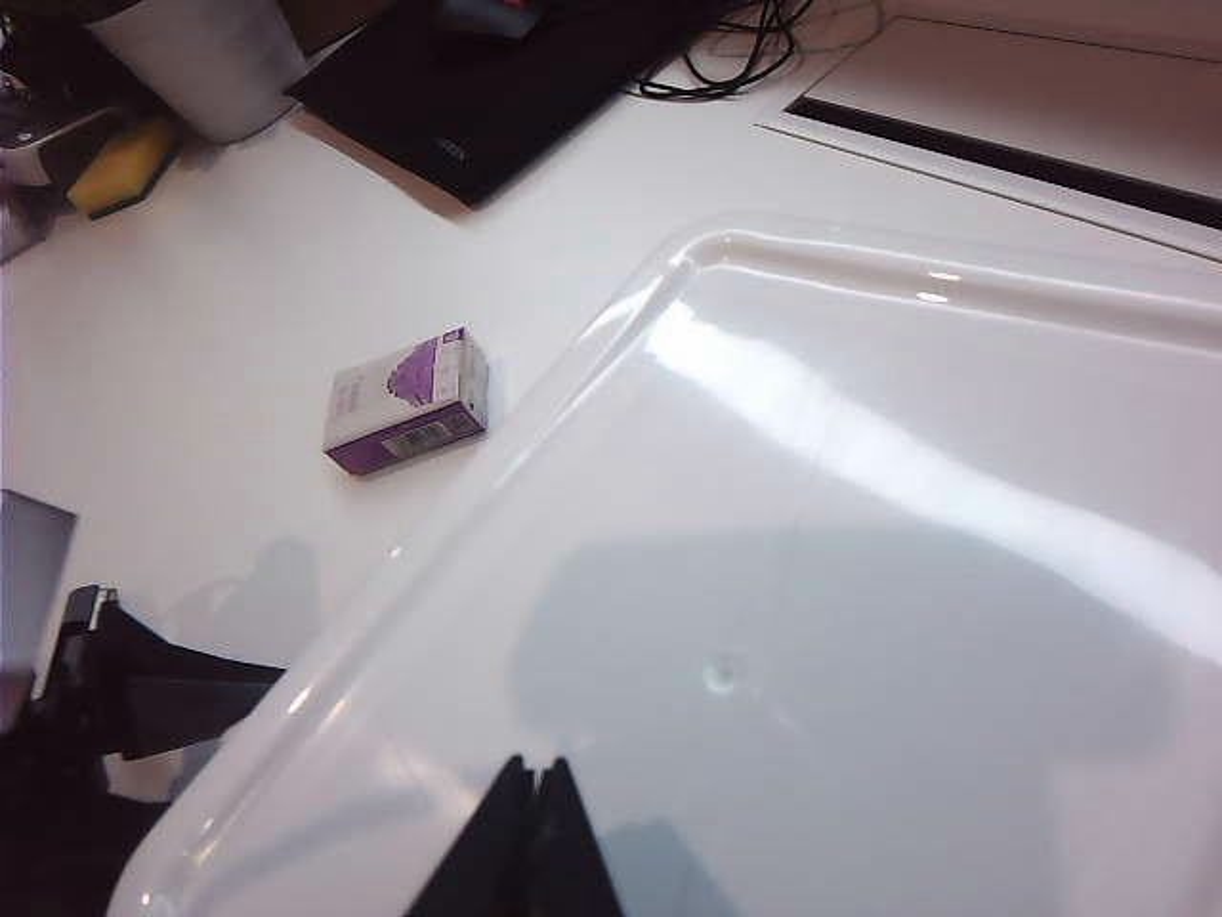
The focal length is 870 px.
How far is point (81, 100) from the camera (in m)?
0.854
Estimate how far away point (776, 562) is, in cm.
31.0
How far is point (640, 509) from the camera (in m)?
0.348
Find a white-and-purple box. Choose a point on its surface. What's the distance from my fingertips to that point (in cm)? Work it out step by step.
Where the fingertips would meet: pixel (540, 793), depth ≈ 9.6 cm
White-and-purple box: pixel (417, 400), depth ≈ 40.2 cm
Ahead = object depth − fingertip depth = 40.2 − 9.6 = 30.6 cm
Right of the fingertips ≈ -8.6 cm
Down from the fingertips ≈ -6.3 cm
Straight-line distance = √(ahead² + right² + down²) = √(30.6² + (-8.6)² + (-6.3)²) = 32.4 cm
